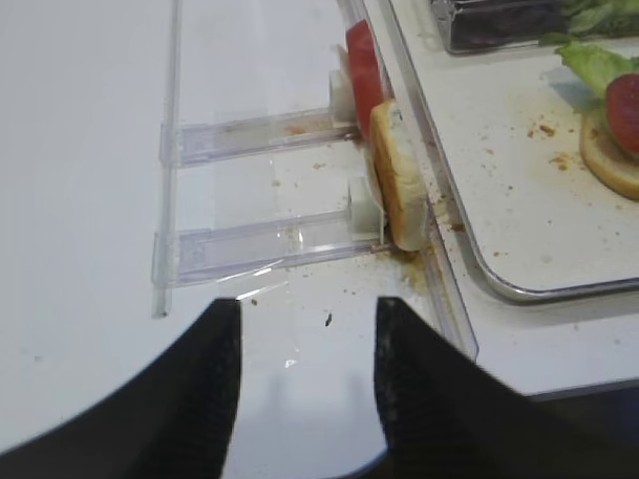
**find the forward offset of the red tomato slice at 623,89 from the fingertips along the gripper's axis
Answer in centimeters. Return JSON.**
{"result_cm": 23.1}

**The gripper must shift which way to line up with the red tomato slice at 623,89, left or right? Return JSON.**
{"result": "right"}

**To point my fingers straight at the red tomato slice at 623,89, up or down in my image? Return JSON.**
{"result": "up"}

